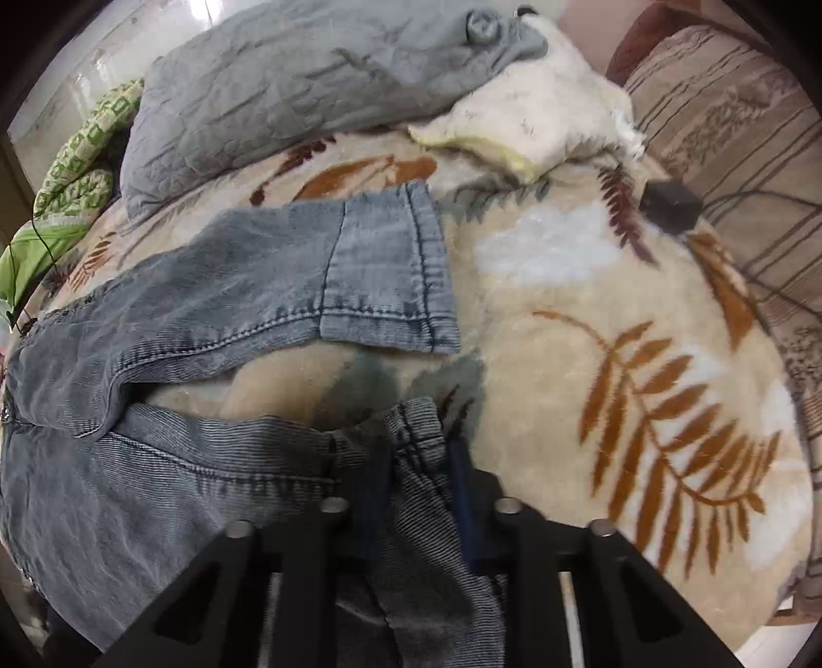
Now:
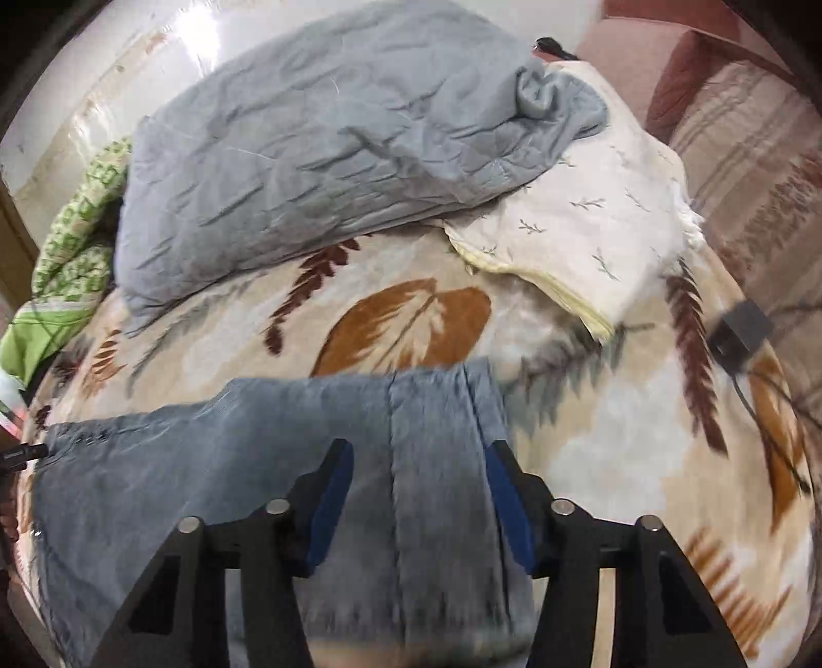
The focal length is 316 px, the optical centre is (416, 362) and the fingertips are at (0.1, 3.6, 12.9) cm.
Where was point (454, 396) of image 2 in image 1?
[395, 197]
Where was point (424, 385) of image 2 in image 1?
[373, 195]
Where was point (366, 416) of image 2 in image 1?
[323, 219]
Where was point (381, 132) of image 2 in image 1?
[362, 52]
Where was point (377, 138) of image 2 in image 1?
[358, 56]
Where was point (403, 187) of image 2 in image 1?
[375, 92]
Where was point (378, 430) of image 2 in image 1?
[332, 225]
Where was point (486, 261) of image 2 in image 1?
[436, 139]
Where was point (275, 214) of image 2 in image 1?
[271, 111]
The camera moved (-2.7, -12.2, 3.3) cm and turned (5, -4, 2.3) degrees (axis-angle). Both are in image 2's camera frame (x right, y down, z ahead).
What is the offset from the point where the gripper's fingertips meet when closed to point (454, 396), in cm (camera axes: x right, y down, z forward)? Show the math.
Match in image 1: (395, 197)
Lens distortion: too large to triangulate
Depth by eye ≈ 18.6 cm
Right of the camera = (x − centre x) × depth ÷ focal length = (454 − 416) × 18.6 ÷ 316 = 2.2 cm
Down from the camera = (y − centre y) × depth ÷ focal length = (396 − 362) × 18.6 ÷ 316 = 2.0 cm
Offset = (right, down, depth) − fingertips = (2.2, 2.0, 18.6) − (0.1, 3.6, 12.9) = (2.1, -1.6, 5.7) cm
Between the fingers? no
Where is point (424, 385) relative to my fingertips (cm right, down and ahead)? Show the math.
Match in image 1: (373, 195)
Lens distortion: too large to triangulate
Depth by eye ≈ 19.9 cm
Right of the camera = (x − centre x) × depth ÷ focal length = (424 − 416) × 19.9 ÷ 316 = 0.5 cm
Down from the camera = (y − centre y) × depth ÷ focal length = (385 − 362) × 19.9 ÷ 316 = 1.4 cm
Offset = (right, down, depth) − fingertips = (0.5, 1.4, 19.9) − (0.1, 3.6, 12.9) = (0.4, -2.2, 7.0) cm
Between the fingers? no
